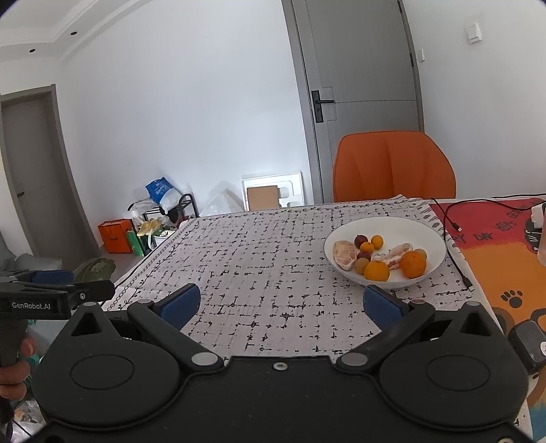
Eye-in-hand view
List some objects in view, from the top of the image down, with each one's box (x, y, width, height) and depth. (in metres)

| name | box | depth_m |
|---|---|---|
| gray door | [292, 0, 128, 202] | 1.437 |
| orange chair | [333, 131, 123, 71] | 0.861 |
| blue plastic bag | [145, 177, 37, 35] | 1.923 |
| brown cardboard box | [247, 185, 33, 26] | 1.939 |
| white plate | [324, 217, 122, 72] | 0.447 |
| orange box | [98, 219, 35, 35] | 2.228 |
| orange fruit | [370, 235, 14, 15] | 0.426 |
| raw chicken piece | [333, 241, 24, 30] | 0.404 |
| orange fruit | [360, 242, 15, 12] | 0.413 |
| raw chicken piece | [378, 243, 36, 27] | 0.370 |
| orange fruit | [399, 251, 28, 28] | 0.329 |
| orange fruit | [364, 261, 26, 20] | 0.335 |

